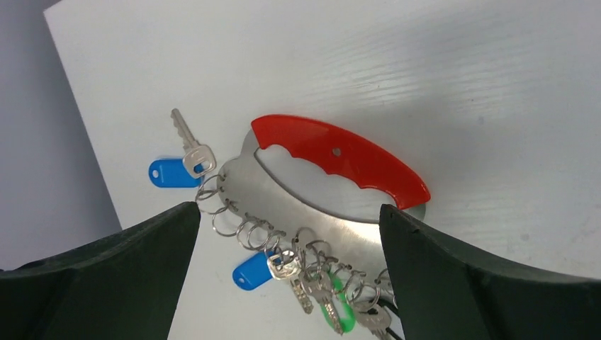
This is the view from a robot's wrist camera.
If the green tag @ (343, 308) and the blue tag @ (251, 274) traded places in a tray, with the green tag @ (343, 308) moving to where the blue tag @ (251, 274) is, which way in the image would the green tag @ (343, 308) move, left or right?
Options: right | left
left
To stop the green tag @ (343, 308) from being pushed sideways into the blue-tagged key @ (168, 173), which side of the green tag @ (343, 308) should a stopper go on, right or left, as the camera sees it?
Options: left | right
left
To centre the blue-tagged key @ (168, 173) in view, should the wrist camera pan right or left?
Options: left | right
left
